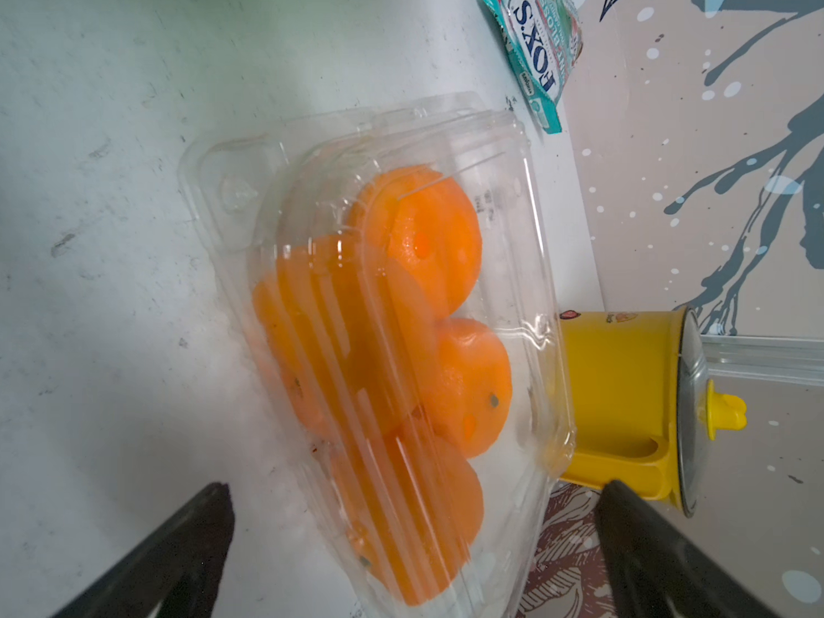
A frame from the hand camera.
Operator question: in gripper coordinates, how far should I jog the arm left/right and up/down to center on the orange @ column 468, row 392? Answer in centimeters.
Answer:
2.4 centimeters to the right, 3.4 centimeters down
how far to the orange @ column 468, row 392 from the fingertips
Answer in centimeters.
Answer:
8.7 centimeters
